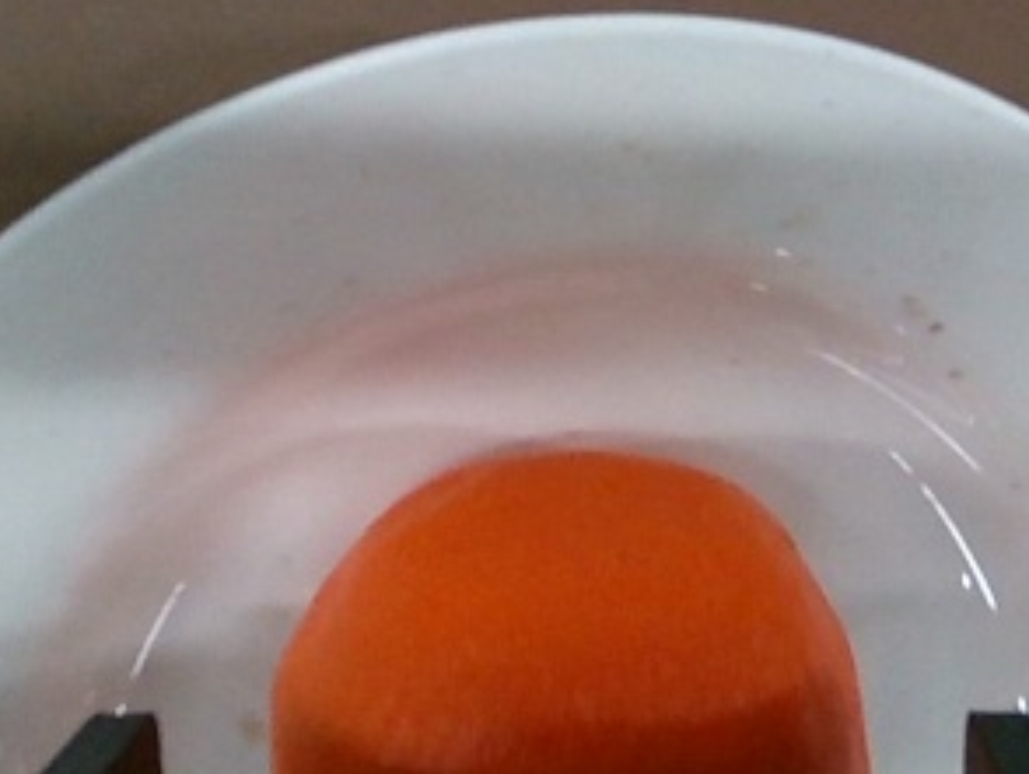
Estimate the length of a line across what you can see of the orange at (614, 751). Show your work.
True span ≈ 7.2 cm
Edge pixels: (271, 751), (869, 751)
Apparent span = 869 - 271 = 598 px
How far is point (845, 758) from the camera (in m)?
0.160
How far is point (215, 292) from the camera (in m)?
0.160
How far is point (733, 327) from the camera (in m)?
0.188
